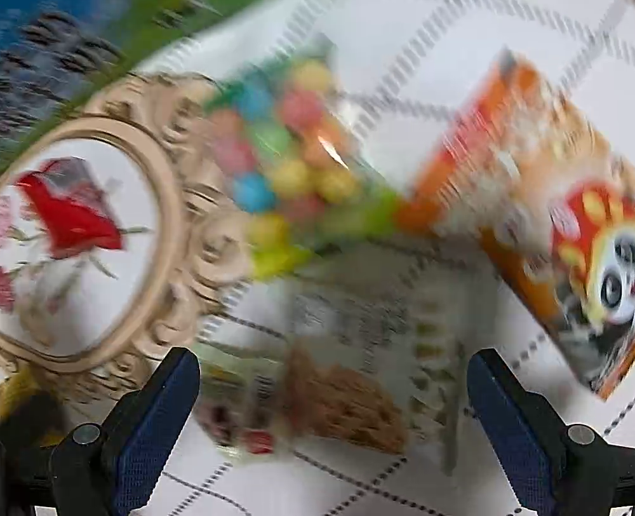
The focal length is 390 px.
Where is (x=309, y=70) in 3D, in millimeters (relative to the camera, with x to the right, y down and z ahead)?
(-4, -86, 166)

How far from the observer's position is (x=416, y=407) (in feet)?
0.51

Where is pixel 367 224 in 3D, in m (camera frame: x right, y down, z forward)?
(0.021, -0.014, 0.160)

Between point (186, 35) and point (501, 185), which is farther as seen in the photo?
point (186, 35)

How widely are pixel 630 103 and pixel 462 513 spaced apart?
7.83 inches

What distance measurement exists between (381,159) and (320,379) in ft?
0.33

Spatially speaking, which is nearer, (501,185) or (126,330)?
(501,185)

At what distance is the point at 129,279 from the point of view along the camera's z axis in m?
0.20

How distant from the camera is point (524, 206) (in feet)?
0.44

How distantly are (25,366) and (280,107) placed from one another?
11.29 inches

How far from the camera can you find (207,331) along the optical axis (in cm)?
19.0

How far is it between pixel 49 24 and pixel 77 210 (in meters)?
0.11

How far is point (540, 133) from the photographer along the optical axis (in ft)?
0.43

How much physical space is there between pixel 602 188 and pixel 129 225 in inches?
9.06

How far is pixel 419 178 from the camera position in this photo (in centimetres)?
15.1

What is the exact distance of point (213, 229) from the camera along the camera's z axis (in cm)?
18.5

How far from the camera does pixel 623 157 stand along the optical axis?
0.12m

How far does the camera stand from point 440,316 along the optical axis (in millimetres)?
152

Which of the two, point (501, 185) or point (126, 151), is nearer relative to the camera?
point (501, 185)

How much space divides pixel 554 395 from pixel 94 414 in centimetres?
27.2

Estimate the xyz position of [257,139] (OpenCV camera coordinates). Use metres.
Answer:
(-0.028, -0.055, 0.175)
